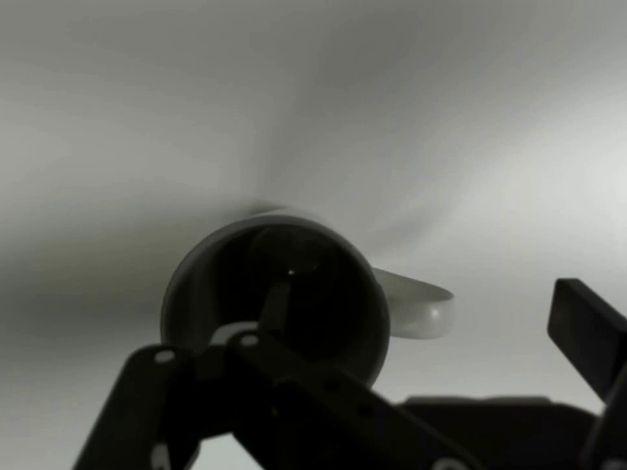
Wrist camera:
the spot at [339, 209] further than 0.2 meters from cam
yes
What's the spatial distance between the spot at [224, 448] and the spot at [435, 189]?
around 0.217 meters
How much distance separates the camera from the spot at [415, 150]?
around 0.287 meters
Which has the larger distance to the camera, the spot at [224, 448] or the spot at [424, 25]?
the spot at [224, 448]
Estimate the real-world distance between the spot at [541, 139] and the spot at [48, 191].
around 0.297 meters
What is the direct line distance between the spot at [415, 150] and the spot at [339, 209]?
around 0.058 meters
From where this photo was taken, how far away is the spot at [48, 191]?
around 0.293 meters
